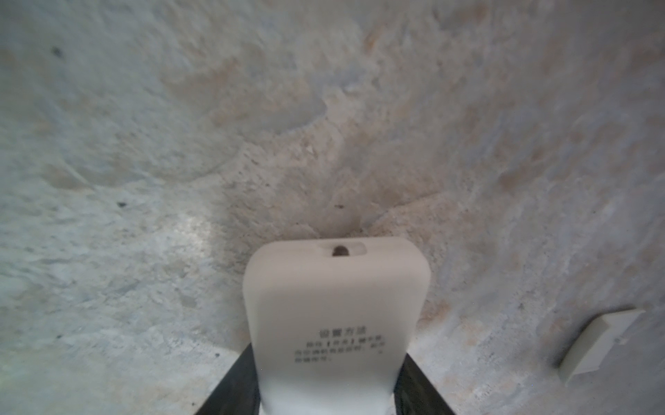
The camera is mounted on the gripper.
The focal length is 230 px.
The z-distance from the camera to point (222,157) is 6cm.
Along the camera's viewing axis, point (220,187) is 7cm out.
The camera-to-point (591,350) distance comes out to 13cm.
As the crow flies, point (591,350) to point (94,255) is 24cm.
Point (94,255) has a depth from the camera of 7cm.
